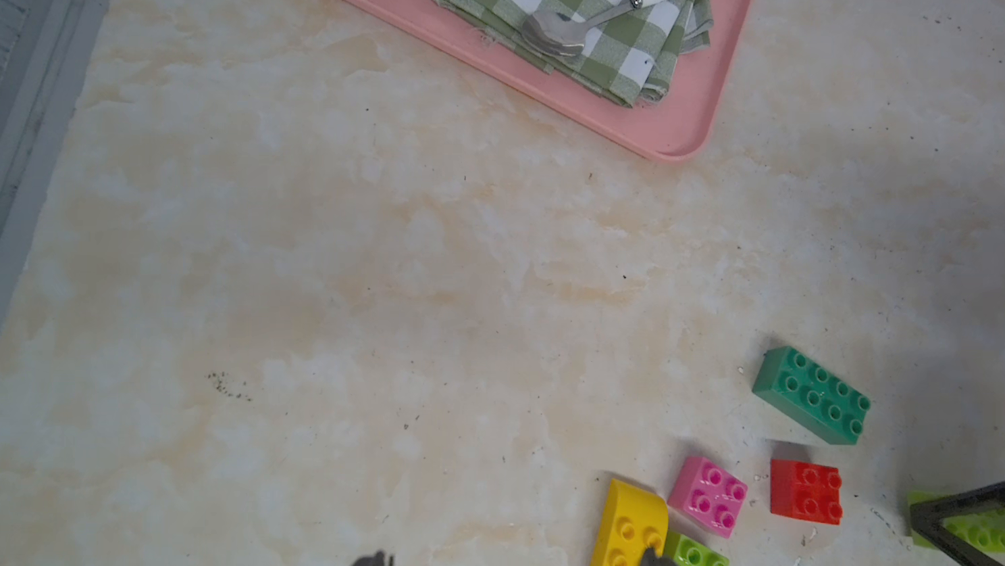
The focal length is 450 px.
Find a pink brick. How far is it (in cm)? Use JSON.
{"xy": [708, 497], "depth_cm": 25.6}
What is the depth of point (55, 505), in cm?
22.4
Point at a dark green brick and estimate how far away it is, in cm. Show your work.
Pixel: (798, 387)
Endpoints: (796, 420), (828, 371)
Size in the image = √((828 − 796)² + (420 − 371)²) = 59 px
True size ≈ 3.5 cm
Depth = focal length × true size / size in the image = 450 × 3.5 / 59 = 26.7 cm
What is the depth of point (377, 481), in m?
0.249
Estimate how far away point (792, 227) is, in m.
0.322
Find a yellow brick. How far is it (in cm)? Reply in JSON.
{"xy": [636, 519], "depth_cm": 25.1}
